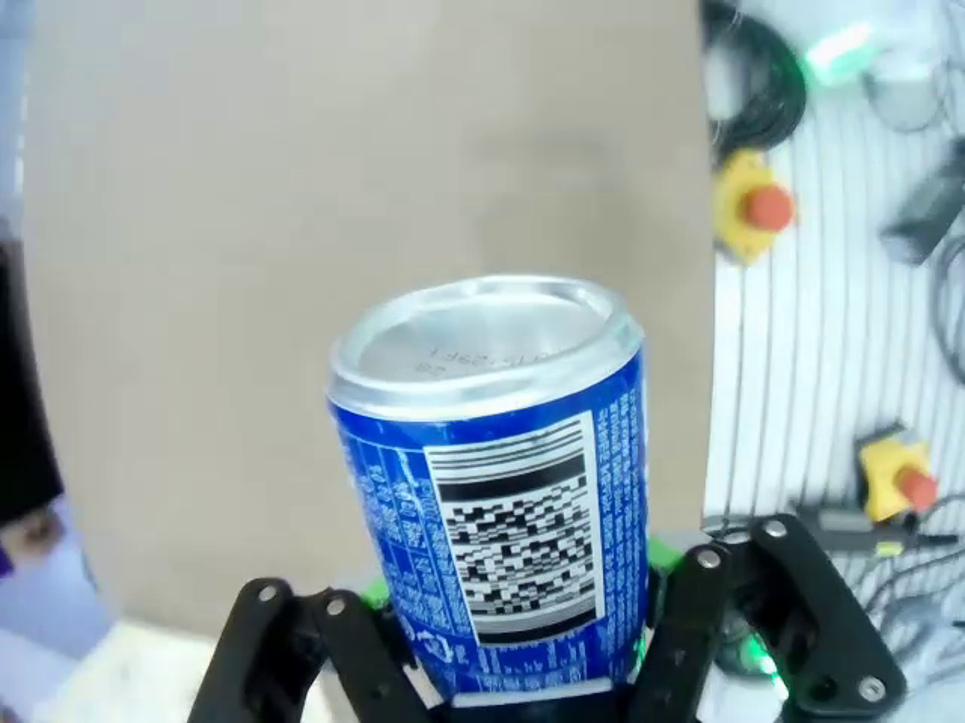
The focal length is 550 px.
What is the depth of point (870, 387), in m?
0.475
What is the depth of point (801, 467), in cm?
50.5
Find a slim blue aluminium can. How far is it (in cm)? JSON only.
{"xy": [487, 398], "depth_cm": 7.9}
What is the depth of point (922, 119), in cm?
39.8
